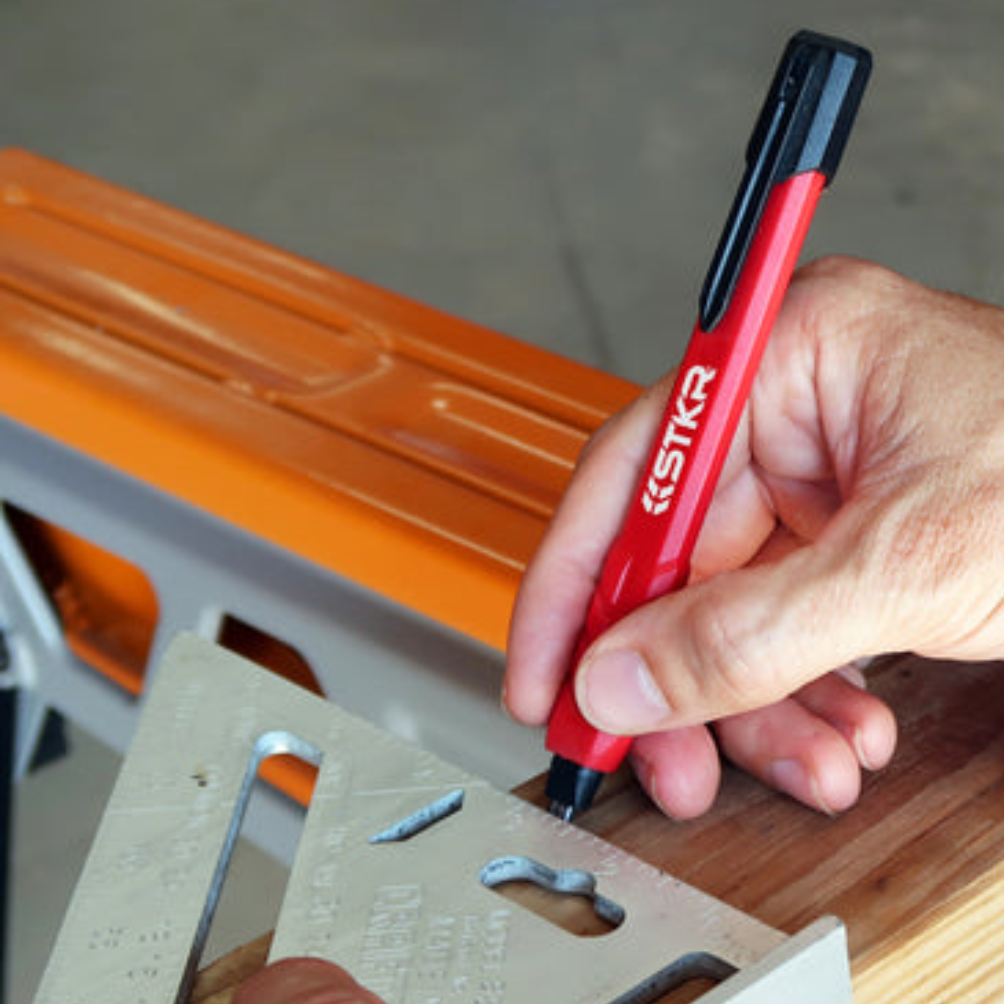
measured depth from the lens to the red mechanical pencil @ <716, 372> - 50.3 cm
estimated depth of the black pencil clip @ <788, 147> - 48.4 cm
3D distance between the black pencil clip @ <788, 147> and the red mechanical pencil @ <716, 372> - 4.6 cm
